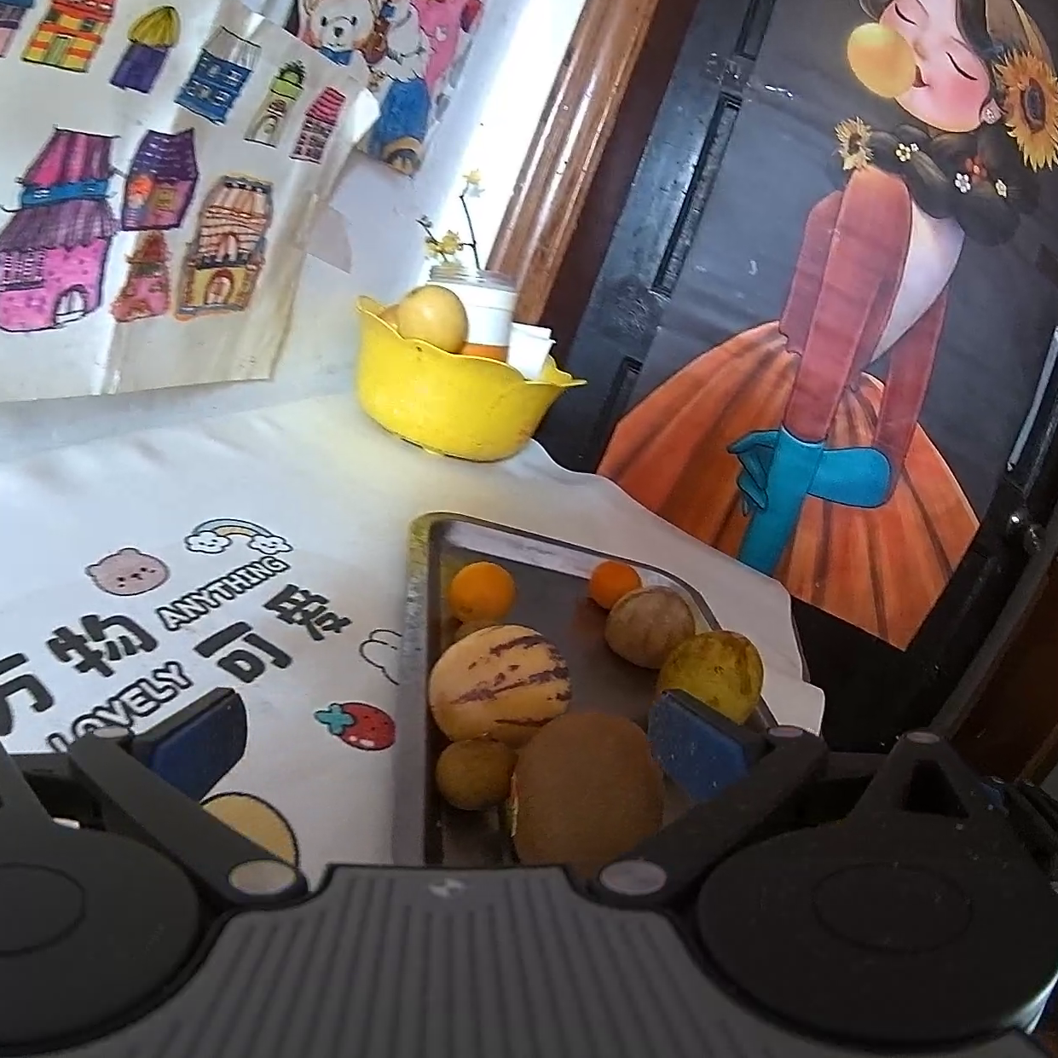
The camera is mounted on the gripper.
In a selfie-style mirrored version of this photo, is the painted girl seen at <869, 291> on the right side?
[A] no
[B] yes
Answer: [A] no
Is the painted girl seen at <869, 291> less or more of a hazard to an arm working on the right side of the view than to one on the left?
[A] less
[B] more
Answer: [B] more
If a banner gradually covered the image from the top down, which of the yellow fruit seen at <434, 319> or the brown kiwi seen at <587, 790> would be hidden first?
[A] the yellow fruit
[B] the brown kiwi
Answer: [A] the yellow fruit
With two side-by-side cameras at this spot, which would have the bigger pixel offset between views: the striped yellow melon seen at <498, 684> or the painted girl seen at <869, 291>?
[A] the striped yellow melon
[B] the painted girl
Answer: [A] the striped yellow melon
